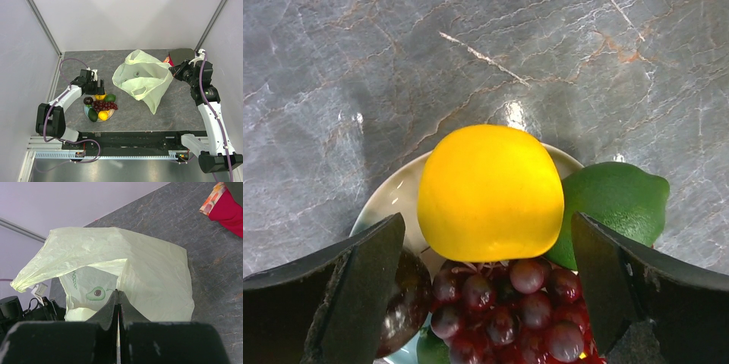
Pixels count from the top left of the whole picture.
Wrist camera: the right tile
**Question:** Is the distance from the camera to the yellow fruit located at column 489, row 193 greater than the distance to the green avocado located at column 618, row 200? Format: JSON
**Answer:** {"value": false}

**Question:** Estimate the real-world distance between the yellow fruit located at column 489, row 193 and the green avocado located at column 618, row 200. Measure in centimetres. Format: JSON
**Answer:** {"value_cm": 7.9}

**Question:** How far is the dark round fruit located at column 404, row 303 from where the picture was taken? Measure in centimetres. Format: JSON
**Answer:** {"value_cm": 16.1}

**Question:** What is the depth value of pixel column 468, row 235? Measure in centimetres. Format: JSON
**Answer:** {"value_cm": 13.6}

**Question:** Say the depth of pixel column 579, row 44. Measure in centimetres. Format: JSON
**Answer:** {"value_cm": 19.9}

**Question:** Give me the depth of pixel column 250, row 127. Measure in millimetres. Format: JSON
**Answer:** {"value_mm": 170}

